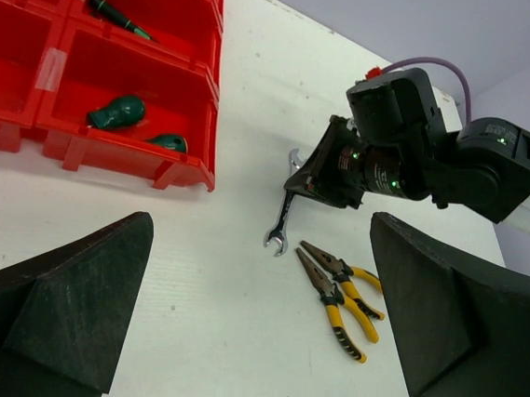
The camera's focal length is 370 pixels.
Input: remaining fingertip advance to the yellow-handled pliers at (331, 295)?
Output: 0.10m
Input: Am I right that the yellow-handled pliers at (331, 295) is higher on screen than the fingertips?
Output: no
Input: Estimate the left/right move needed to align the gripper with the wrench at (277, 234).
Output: 0.01m to the right
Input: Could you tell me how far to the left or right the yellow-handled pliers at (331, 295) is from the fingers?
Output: 0.08m to the right
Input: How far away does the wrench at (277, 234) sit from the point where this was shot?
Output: 0.46m
